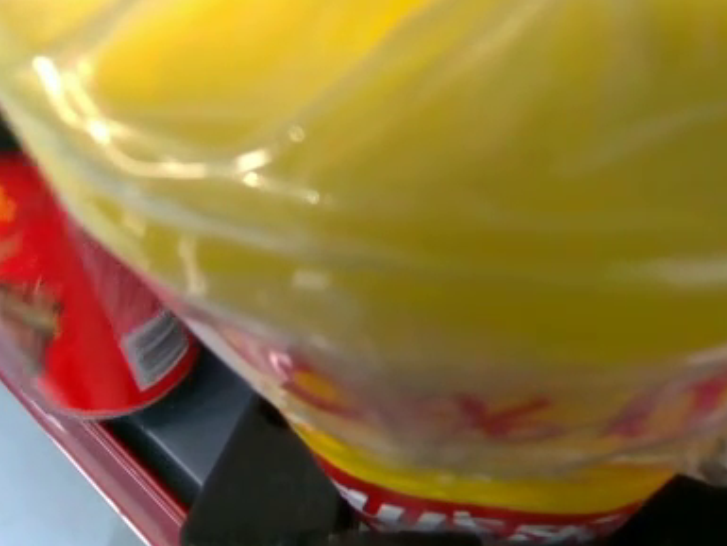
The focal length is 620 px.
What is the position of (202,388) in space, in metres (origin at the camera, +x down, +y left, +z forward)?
(0.049, 0.067, 0.271)

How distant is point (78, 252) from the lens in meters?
0.184

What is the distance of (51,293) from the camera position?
0.630ft

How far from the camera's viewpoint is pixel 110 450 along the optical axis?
26.5 cm

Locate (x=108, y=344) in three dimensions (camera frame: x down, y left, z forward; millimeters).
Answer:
(24, 84, 215)

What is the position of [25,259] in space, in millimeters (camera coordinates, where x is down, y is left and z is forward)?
(-4, 94, 182)

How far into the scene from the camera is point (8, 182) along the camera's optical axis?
16.3cm

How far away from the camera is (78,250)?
0.603ft

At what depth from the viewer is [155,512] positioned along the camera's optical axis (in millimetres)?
252

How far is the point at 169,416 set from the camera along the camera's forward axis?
26.5 cm

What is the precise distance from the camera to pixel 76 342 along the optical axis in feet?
0.685

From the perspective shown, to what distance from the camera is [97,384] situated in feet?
0.740
